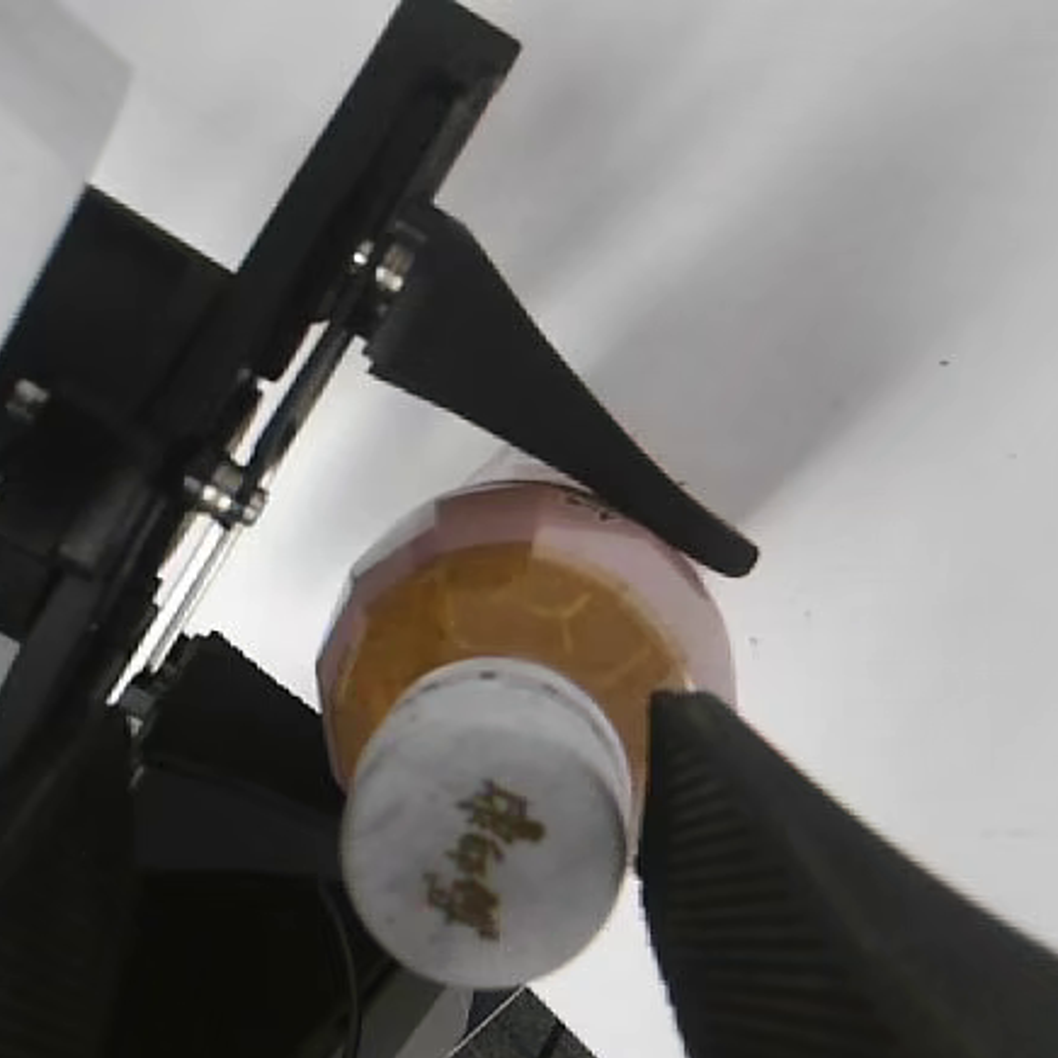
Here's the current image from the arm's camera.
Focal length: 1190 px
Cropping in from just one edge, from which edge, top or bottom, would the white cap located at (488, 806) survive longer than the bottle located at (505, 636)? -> top
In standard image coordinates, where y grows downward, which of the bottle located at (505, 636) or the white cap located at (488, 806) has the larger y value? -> the white cap
